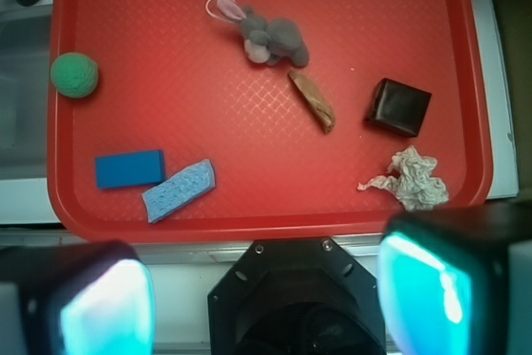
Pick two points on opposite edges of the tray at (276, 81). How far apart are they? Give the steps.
Real size ≈ 40.7 cm
Opposite edges: (49, 90), (480, 74)
Apparent size = √((480 − 49)² + (90 − 74)²) = 431 px
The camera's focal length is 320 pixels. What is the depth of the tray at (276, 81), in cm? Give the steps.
Distance from the camera = focal length × real size / apparent size = 320 × 40.7 / 431 = 30.2 cm
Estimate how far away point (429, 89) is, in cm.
29.8
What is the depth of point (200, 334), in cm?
28.2
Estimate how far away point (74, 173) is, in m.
0.29
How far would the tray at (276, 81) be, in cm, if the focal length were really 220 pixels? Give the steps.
Distance from the camera = focal length × real size / apparent size = 220 × 40.7 / 431 = 20.8 cm
